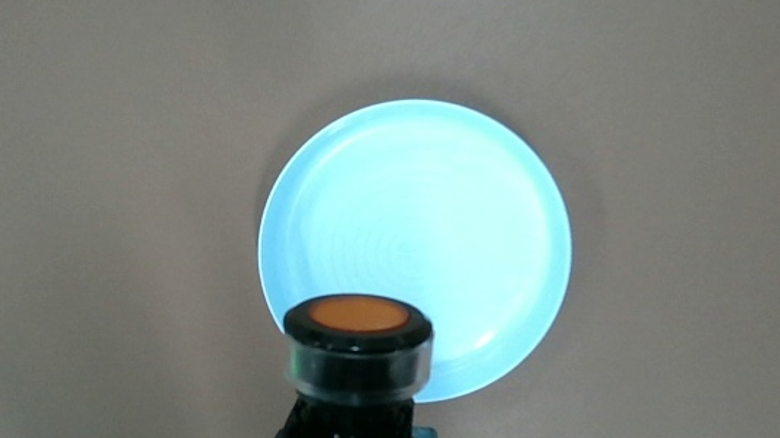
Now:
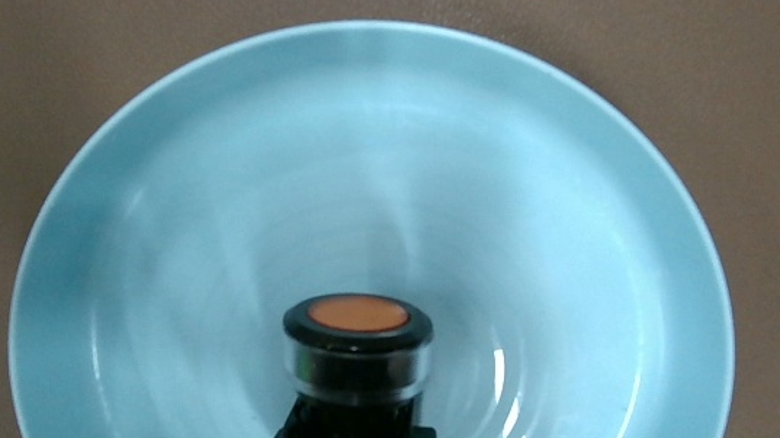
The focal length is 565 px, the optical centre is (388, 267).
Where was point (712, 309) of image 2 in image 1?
[559, 220]
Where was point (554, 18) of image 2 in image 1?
[492, 96]
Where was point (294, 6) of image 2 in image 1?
[382, 90]
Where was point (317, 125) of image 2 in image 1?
[391, 140]
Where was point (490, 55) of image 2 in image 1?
[464, 113]
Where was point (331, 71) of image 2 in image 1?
[398, 118]
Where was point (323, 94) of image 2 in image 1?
[394, 127]
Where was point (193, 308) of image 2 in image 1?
[331, 221]
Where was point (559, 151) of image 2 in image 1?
[494, 152]
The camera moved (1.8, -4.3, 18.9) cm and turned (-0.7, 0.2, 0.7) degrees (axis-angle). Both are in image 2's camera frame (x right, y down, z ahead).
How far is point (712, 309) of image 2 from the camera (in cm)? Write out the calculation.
Same point in image 1: (559, 220)
Lens distortion: small
Without the rotation = (559, 220) rotated by (0.7, -0.2, -0.7) degrees = (556, 211)
Parallax in x = 556 - 712 = -156 px
Pixels from centre = 556 - 388 = 168 px
Depth = (focal length * move right - pixels from centre * move ahead) / parallax = (565 * 1.8 - 168 * 18.9) / (-156) = (1017 - 3175.2) / (-156) = -2158.2 / (-156) = 13.8 cm
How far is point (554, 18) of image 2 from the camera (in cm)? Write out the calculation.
Same point in image 1: (492, 96)
Lens distortion: small
Without the rotation = (492, 96) rotated by (0.7, -0.2, -0.7) degrees = (488, 87)
Parallax in y = 87 - 18 = 69 px
Pixels from centre = 87 - 267 = -180 px
Depth = (focal length * move down - pixels from centre * move ahead) / parallax = (565 * (-4.3) - (-180) * 18.9) / 69 = (-2429.5 - (-3402)) / 69 = 972.5 / 69 = 14.1 cm
